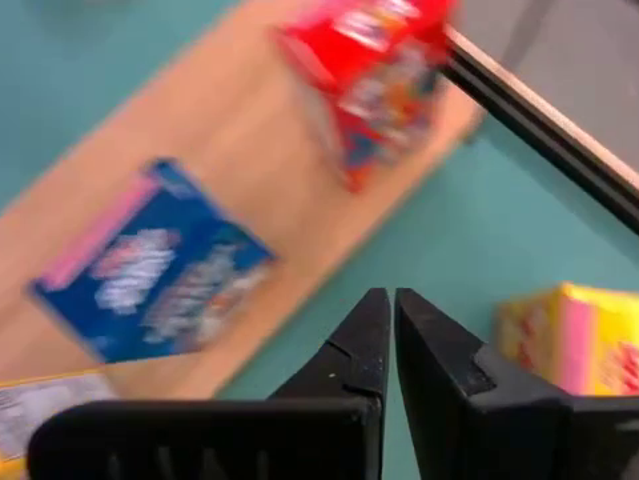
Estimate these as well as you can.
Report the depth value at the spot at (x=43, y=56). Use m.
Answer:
0.397
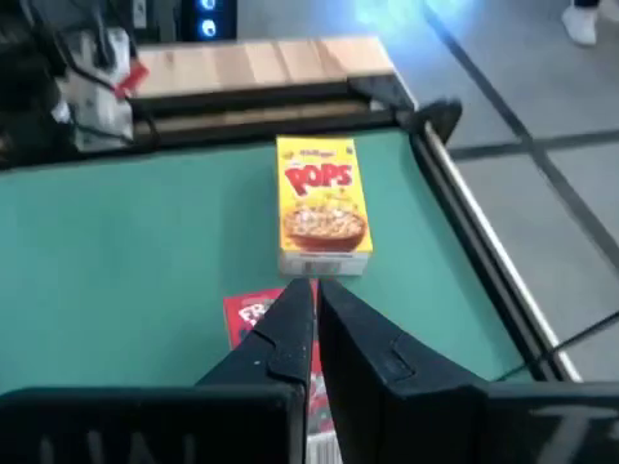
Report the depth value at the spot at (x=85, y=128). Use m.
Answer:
0.360
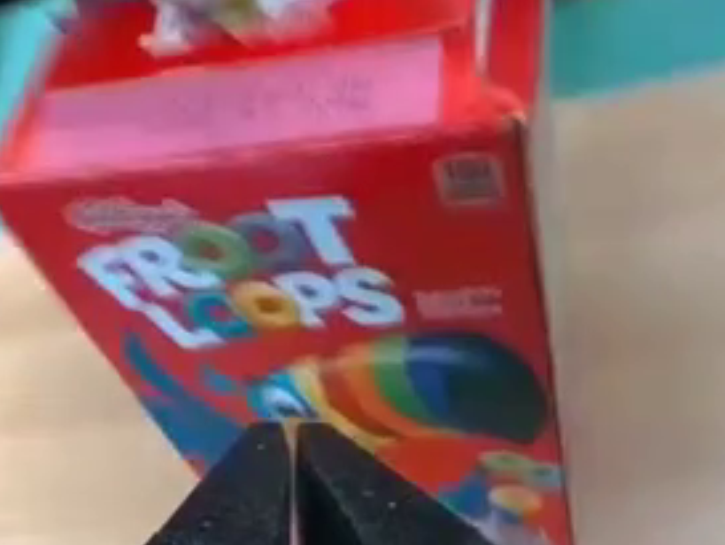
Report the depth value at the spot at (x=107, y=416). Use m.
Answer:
0.239
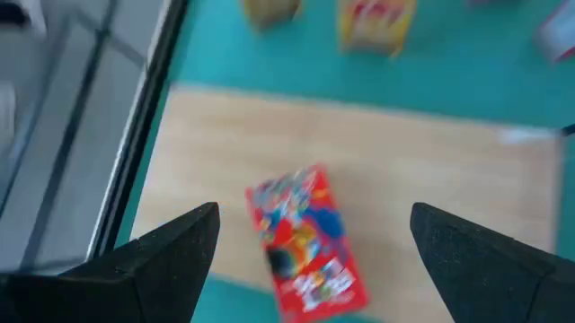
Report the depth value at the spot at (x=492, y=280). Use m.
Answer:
0.069
